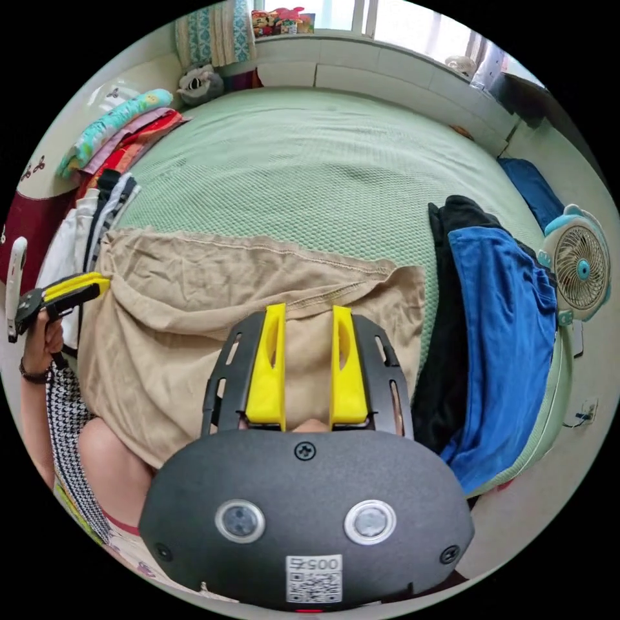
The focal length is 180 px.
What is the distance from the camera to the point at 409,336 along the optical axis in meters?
0.18

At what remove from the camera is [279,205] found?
23.6cm

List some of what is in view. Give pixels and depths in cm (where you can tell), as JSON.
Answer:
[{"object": "blue garment", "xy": [510, 336]}, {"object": "green bed cover", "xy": [323, 174], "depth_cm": 25.6}, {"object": "small fan", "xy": [581, 268]}]

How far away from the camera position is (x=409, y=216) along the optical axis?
236 mm

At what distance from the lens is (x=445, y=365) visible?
146 mm

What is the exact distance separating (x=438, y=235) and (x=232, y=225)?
298 mm

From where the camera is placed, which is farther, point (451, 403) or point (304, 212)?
point (304, 212)

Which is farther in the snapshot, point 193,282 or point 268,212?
point 268,212

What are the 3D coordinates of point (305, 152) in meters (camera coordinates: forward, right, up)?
(0.276, -0.014, 0.321)

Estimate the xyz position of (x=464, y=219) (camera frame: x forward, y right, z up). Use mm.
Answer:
(153, 183, 113)

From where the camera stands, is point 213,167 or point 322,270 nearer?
point 322,270

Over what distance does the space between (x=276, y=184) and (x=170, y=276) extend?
21.4 cm

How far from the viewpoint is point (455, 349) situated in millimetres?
142

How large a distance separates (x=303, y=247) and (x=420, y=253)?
16.0 centimetres

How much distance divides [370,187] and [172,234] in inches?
13.13

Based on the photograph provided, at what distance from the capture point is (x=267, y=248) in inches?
8.20

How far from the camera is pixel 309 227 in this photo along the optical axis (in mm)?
225

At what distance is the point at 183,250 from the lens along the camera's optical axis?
206 millimetres
